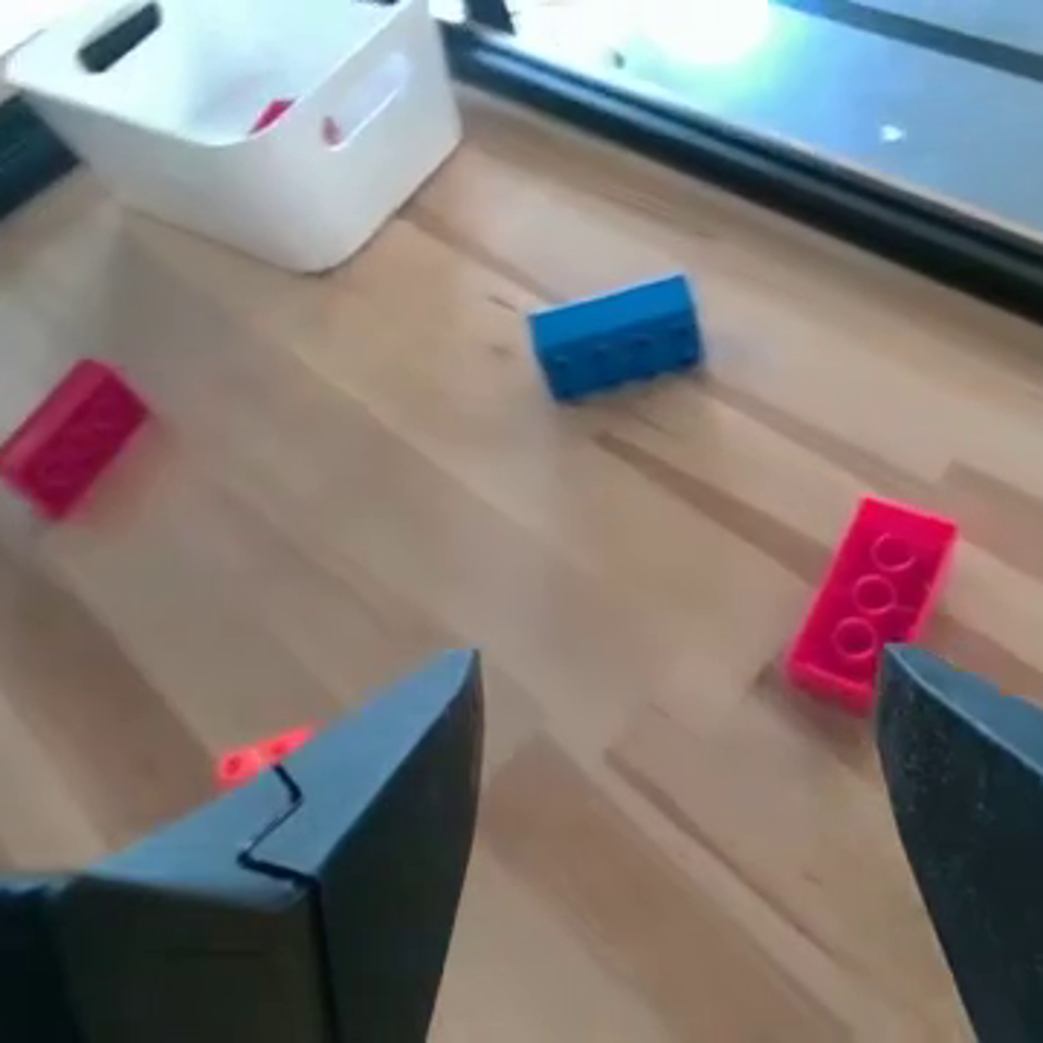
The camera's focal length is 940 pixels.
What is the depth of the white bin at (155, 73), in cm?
47.2
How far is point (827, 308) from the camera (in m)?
0.381
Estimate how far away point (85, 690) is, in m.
0.351
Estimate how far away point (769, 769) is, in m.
0.289
